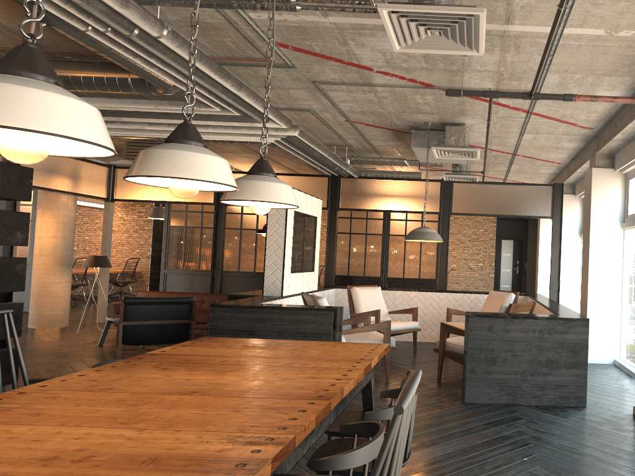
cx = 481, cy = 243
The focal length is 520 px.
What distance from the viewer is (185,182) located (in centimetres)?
183

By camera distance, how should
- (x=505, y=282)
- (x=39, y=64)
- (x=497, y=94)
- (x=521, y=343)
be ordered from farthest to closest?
(x=505, y=282), (x=521, y=343), (x=497, y=94), (x=39, y=64)

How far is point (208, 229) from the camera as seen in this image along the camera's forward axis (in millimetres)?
10057

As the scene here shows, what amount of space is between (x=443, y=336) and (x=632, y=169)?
333 centimetres

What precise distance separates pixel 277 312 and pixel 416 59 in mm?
2640

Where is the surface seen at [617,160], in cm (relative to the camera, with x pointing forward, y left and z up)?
(701, -185, 112)

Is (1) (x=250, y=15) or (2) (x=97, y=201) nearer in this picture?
(1) (x=250, y=15)

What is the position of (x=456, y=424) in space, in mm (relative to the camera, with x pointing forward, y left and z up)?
(4165, 192, -1462)

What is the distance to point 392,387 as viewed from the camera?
525 cm

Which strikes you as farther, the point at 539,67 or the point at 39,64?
the point at 539,67

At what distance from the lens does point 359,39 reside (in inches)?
167

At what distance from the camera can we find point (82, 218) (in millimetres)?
13721

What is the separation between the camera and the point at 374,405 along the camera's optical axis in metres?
2.92

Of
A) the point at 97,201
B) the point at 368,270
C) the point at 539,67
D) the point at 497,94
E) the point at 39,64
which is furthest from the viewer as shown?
the point at 97,201

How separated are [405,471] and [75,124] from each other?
106 inches

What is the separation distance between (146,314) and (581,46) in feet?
17.4

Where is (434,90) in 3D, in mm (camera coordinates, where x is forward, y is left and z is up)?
(5441, 498, 1608)

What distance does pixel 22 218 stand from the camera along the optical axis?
437 cm

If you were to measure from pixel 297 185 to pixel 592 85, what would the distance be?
232 inches

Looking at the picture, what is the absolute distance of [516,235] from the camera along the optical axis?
16.4 metres

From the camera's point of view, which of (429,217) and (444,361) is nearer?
(444,361)

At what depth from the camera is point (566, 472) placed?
10.8 feet

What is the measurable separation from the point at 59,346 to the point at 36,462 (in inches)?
276
